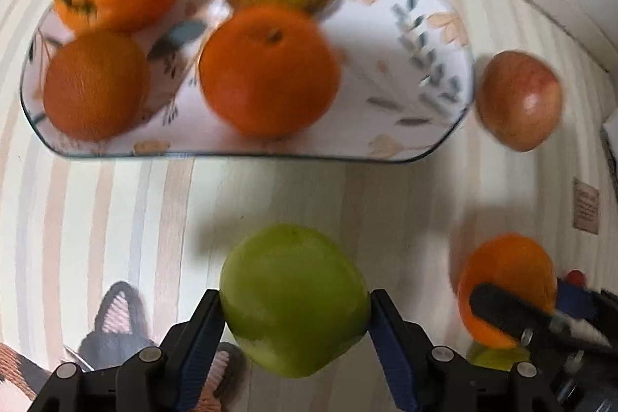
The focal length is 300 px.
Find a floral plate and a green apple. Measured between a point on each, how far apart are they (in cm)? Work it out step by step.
Floral plate: pixel (397, 37), depth ≈ 16.1 cm
Green apple: pixel (293, 298), depth ≈ 9.3 cm
Difference in the image plane ≈ 15.4 cm
Depth difference = 16.1 - 9.3 = 6.8 cm
Straight-line distance = √(difference in the image plane² + depth difference²) = √(15.4² + 6.8²) = 16.8 cm
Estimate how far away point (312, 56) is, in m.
0.107
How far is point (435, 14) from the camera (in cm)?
15.0
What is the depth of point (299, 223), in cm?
15.9
